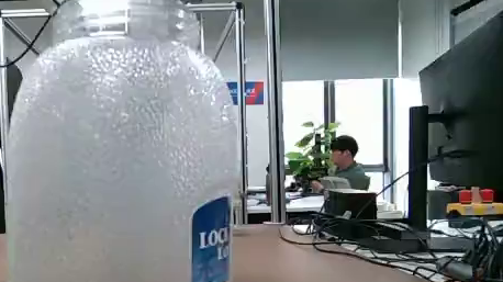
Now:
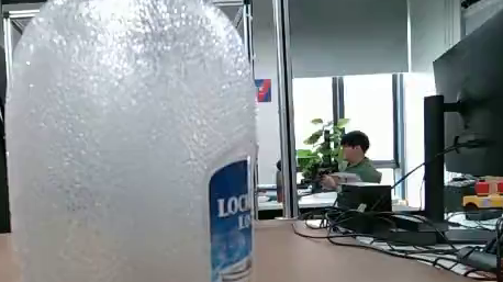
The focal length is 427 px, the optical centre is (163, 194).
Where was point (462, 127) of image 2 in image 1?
[446, 138]
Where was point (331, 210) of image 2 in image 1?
[317, 216]
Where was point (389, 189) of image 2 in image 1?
[374, 196]
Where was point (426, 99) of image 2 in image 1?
[412, 109]
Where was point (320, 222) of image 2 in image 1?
[306, 227]
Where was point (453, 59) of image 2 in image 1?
[436, 72]
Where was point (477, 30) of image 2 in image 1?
[461, 42]
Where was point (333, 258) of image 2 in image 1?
[318, 265]
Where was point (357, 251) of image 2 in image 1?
[341, 259]
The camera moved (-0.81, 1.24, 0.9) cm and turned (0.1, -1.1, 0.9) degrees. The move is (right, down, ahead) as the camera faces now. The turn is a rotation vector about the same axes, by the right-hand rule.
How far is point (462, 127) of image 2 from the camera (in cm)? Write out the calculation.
Match in image 1: (446, 138)
Lens distortion: small
Without the rotation = (446, 138) rotated by (-0.1, 1.1, -0.9) degrees = (457, 133)
Parallax in y = 133 − 127 = 6 px, too small to triangulate
Depth ≈ 100.1 cm
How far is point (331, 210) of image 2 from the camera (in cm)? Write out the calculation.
Match in image 1: (317, 216)
Lens distortion: small
Without the rotation = (317, 216) rotated by (-0.1, 1.1, -0.9) degrees = (327, 214)
Parallax in x = 327 − 331 = -4 px, too small to triangulate
Depth ≈ 123.8 cm
